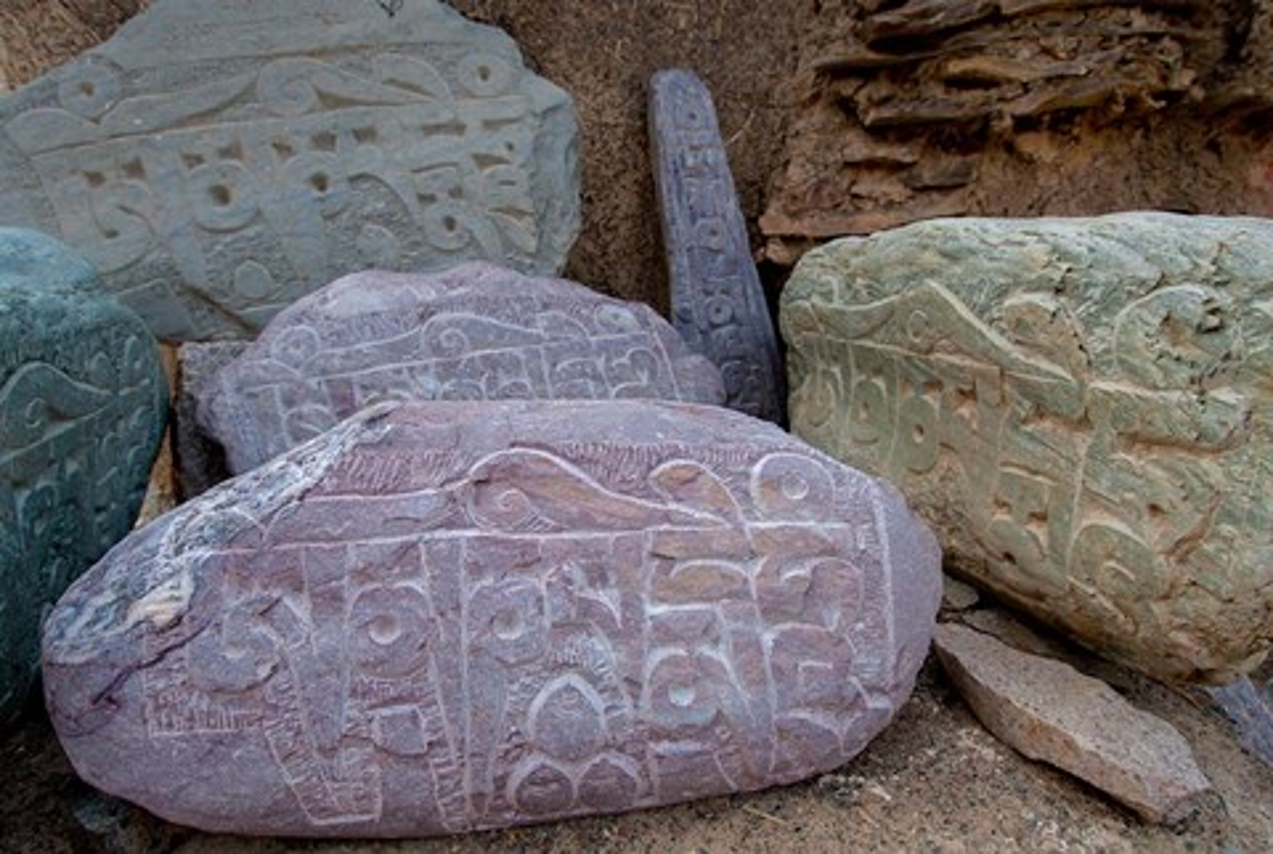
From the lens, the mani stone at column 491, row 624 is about 23.7 inches away.
